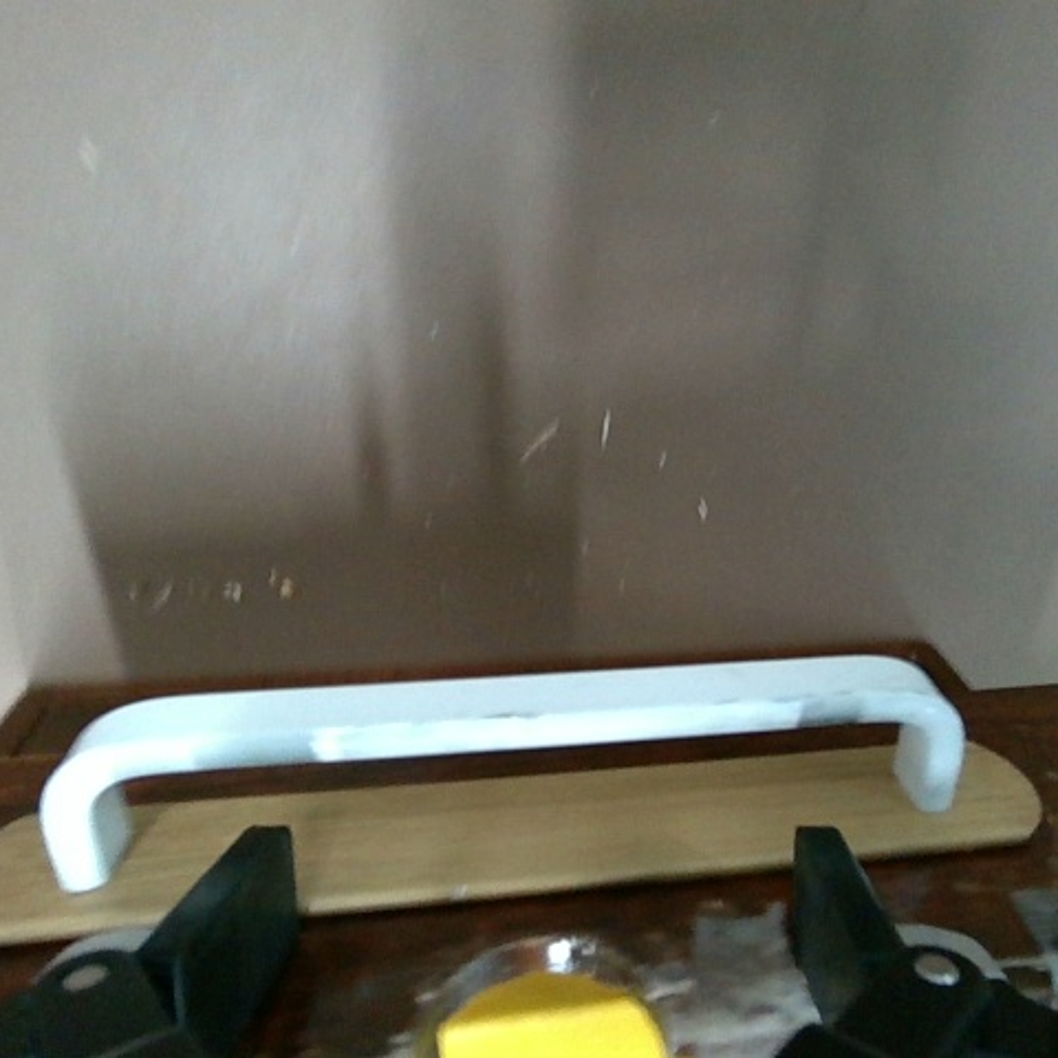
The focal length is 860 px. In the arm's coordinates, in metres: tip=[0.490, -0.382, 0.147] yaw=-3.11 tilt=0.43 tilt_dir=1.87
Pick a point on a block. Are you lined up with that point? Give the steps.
Block: at (543, 1026)
Spot straight below the gripper: (544, 861)
Gap right in the picture ≈ -0.002 m
Gap up in the picture ≈ 0.008 m (measured in the arm's xy plane; from this camera angle, the point appears below the landing spot)
Picture right, in the arm's axes = (cos(yaw), sin(yaw)) = (cos(-3.11), sin(-3.11)) = (-1.000, -0.032)
Picture up, in the arm's axes = (-sin(yaw), cos(yaw)) = (0.032, -1.000)
Move = gap right × picture right + gap up × picture up = -0.002 × (-1.000, -0.032) + 0.008 × (0.032, -1.000) = (0.002, -0.008) m
Goal = tip + move = (0.490, -0.382) + (0.002, -0.008) = (0.492, -0.390) m
Distance to move = √(0.002² + (-0.008)²) = 0.008 m
Lined up (within 0.02 m)? 0.008 < 0.02, so yes
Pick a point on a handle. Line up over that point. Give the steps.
Handle: at (505, 715)
Spot straight below the gripper: (544, 861)
Gap right in the picture ≈ -0.005 m
Gap up in the picture ≈ 0.037 m
Picture right, in the arm's axes = (cos(yaw), sin(yaw)) = (cos(-3.11), sin(-3.11)) = (-1.000, -0.032)
Picture up, in the arm's axes = (-sin(yaw), cos(yaw)) = (0.032, -1.000)
Move = gap right × picture right + gap up × picture up = -0.005 × (-1.000, -0.032) + 0.037 × (0.032, -1.000) = (0.006, -0.037) m
Goal = tip + move = (0.490, -0.382) + (0.006, -0.037) = (0.496, -0.419) m
Distance to move = √(0.006² + (-0.037)²) = 0.037 m
Lined up to begin with (within 0.02 m)? 0.037 ≥ 0.02, so no
